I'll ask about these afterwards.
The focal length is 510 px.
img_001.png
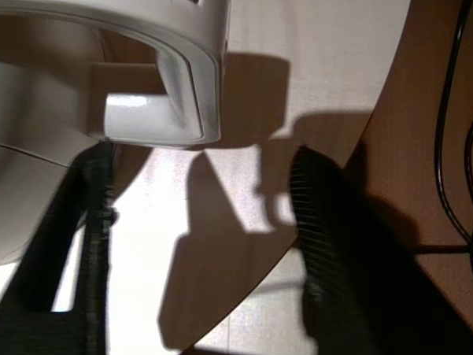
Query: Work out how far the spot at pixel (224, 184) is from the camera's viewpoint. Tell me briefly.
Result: About 0.232 meters from the camera.
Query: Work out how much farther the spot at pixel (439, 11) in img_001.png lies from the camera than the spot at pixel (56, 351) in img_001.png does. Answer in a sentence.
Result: The gap is 0.473 meters.
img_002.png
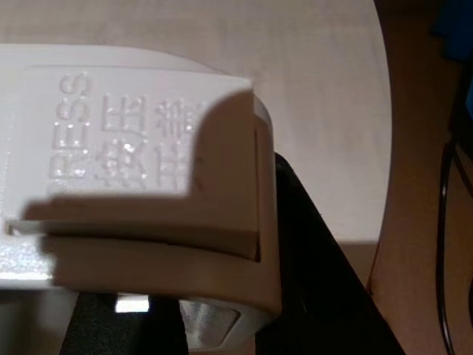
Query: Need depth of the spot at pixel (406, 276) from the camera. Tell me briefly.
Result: Looks like 0.516 meters.
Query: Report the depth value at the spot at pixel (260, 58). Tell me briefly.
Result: Roughly 0.264 meters.
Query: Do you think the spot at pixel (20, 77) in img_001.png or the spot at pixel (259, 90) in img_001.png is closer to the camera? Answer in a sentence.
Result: The nearer one is the spot at pixel (20, 77) in img_001.png.
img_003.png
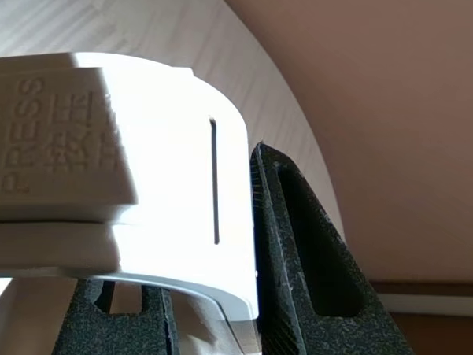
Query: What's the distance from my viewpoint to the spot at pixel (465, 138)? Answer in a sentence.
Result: It's about 0.559 meters away.
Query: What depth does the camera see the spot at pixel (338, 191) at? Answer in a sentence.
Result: It's roughly 0.703 meters from the lens.
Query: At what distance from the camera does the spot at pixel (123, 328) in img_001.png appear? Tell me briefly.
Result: Maybe 0.223 meters.
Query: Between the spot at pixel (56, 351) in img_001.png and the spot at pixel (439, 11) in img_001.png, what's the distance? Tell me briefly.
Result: Straight line: 0.561 meters.
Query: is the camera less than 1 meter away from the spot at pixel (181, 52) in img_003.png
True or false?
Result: True.
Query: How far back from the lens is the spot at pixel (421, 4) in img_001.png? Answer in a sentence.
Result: That's 0.544 meters.
